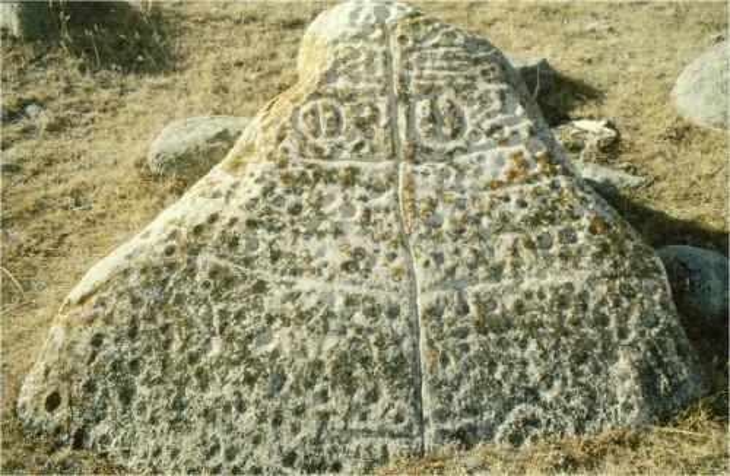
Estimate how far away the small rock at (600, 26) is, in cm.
843.0
